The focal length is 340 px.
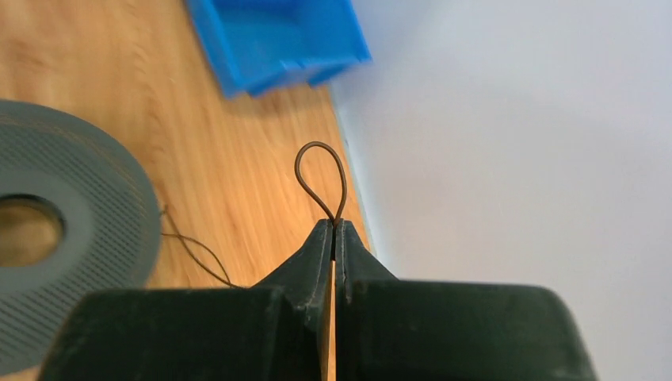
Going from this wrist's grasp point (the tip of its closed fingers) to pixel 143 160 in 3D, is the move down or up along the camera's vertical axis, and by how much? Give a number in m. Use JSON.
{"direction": "up", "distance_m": 0.050}

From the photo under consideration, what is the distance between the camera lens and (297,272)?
3.45 inches

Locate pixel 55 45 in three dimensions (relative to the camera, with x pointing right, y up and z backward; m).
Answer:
(-0.284, 0.146, -0.345)

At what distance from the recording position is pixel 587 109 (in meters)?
0.420

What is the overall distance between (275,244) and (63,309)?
0.263m

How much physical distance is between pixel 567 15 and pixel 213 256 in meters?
0.531

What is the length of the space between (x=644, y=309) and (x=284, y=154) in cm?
51.7

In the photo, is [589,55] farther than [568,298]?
No

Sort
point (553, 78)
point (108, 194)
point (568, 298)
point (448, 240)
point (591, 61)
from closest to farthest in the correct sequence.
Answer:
point (108, 194)
point (591, 61)
point (553, 78)
point (568, 298)
point (448, 240)

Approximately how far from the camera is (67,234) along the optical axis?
10.65 inches

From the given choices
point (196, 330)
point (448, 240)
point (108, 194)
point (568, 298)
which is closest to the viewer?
point (196, 330)

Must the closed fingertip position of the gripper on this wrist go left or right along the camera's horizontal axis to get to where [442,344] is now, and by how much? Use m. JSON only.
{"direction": "right", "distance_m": 0.016}

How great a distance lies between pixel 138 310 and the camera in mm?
33

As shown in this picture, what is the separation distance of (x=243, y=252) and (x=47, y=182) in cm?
23.2

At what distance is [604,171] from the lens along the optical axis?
419 millimetres

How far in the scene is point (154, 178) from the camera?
389 millimetres

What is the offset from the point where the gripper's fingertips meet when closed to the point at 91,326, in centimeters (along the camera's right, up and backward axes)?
(-1.7, 0.5, 11.7)

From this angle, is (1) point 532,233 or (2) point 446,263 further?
(2) point 446,263

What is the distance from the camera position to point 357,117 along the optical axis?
2.107ft

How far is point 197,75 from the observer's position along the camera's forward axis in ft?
1.491

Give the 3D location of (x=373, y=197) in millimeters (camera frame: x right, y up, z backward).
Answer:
(78, -16, -648)

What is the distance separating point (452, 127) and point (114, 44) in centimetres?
46.6

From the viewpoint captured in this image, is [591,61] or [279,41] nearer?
[591,61]

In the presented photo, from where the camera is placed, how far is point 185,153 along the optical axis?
42.0 cm

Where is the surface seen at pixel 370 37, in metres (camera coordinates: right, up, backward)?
(0.067, 0.264, -0.595)

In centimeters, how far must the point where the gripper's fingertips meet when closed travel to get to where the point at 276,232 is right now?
35.7

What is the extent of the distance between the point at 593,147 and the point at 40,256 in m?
0.614
